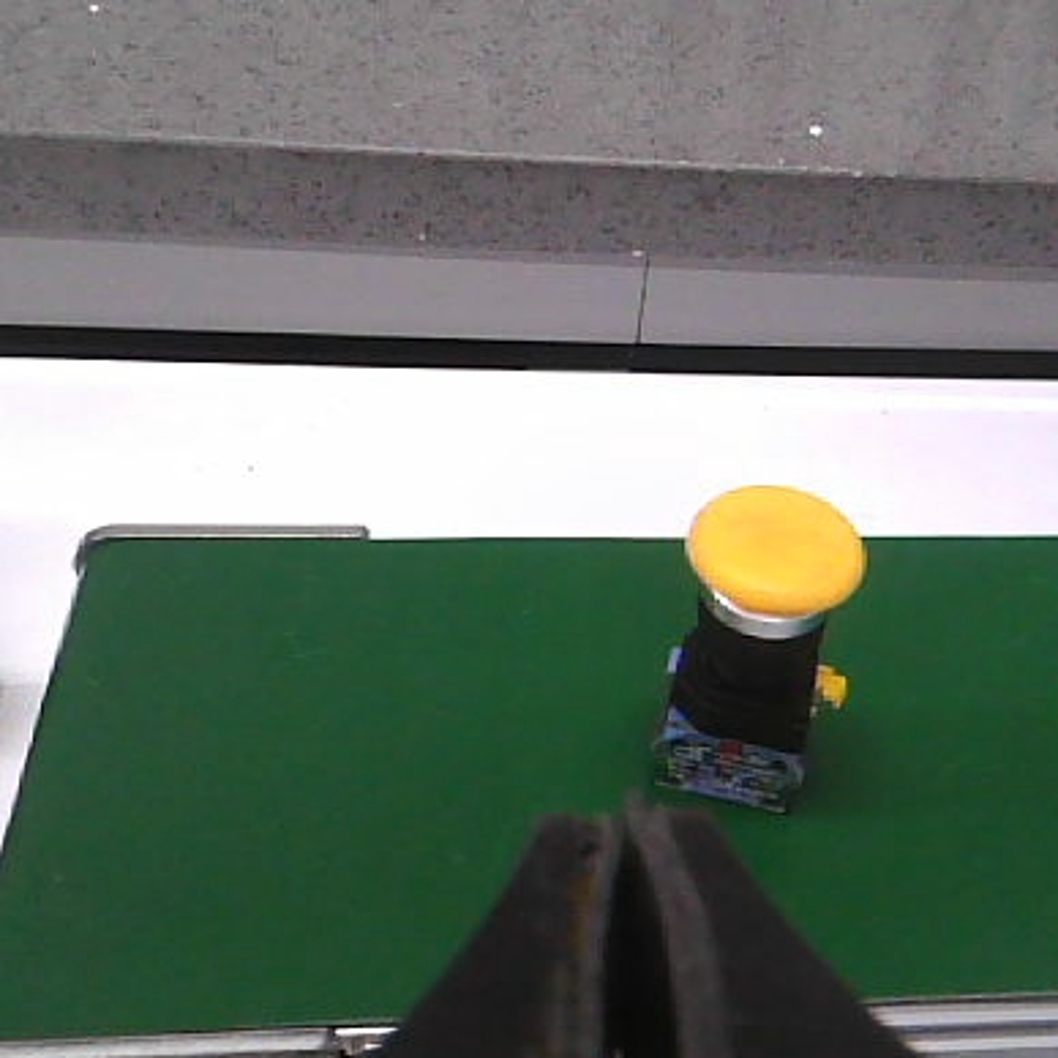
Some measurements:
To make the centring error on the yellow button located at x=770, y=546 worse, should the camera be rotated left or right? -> left
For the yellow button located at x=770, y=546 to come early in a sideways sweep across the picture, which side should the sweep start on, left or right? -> right
